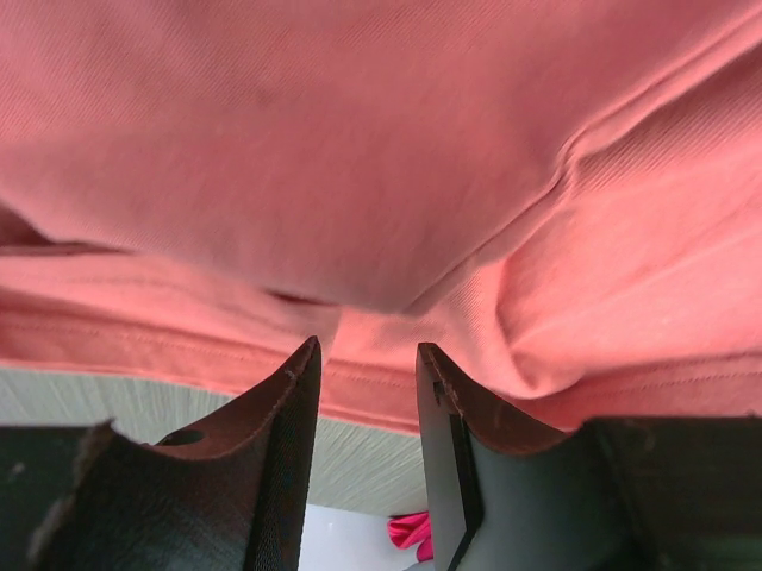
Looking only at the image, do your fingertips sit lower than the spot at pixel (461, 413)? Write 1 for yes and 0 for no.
0
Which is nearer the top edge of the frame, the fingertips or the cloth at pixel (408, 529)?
the fingertips
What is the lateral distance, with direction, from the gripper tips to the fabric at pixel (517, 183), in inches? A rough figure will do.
1 inch to the right
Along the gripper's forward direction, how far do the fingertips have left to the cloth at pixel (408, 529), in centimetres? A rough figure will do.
approximately 2 centimetres
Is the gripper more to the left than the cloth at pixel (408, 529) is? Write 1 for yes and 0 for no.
1
